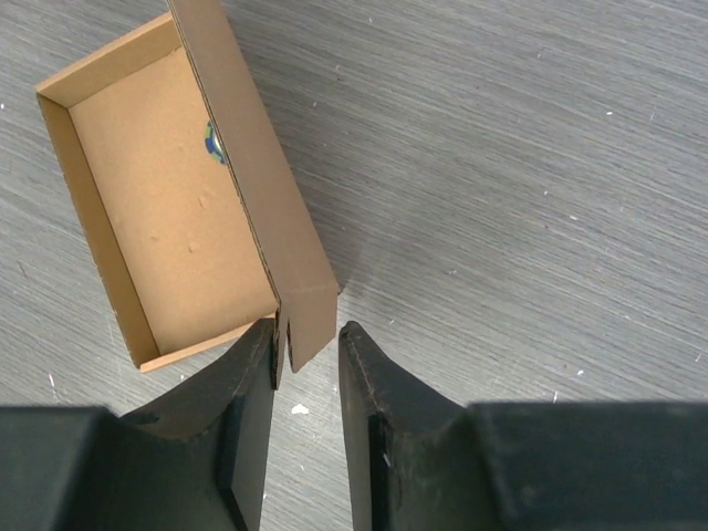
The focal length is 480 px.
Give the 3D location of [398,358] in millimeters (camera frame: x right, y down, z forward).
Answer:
(27, 58, 302)

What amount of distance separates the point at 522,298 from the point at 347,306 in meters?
0.105

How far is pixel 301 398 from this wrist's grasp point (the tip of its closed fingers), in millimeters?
173

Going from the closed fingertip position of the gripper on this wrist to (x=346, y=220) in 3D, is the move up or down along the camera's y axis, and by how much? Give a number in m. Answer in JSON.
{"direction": "up", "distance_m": 0.048}

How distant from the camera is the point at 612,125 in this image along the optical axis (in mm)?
293

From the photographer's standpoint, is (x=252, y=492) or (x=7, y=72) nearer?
(x=252, y=492)

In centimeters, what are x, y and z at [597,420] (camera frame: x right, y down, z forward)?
(1.7, 1.1, 3.5)

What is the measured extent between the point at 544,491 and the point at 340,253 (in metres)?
0.276

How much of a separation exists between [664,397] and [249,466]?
0.932 feet

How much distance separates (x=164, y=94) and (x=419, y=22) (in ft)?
0.572

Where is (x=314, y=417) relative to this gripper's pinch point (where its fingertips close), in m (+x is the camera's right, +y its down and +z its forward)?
(-0.010, 0.078, 0.157)

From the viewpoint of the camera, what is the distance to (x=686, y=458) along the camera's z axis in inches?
1.31

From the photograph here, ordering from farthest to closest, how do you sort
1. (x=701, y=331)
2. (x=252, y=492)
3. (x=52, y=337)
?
1. (x=52, y=337)
2. (x=701, y=331)
3. (x=252, y=492)

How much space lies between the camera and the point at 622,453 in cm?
3.3

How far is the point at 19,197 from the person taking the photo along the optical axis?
1.076ft

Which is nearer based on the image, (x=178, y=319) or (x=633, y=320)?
(x=633, y=320)

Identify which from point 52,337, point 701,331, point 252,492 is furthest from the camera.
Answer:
point 52,337

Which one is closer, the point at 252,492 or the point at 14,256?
the point at 252,492

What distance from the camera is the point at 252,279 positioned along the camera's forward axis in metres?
0.309

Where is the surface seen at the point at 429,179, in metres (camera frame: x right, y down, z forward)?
(0.046, -0.053, 0.302)

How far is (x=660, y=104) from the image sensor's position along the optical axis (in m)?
0.291

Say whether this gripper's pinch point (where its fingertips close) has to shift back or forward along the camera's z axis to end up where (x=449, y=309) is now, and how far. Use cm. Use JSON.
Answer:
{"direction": "forward", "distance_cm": 15.1}

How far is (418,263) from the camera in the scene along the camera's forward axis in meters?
0.302

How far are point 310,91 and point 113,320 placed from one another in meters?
0.206

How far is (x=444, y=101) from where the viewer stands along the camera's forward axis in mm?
302

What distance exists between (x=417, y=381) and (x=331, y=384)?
21.8 centimetres

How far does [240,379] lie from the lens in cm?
9.2
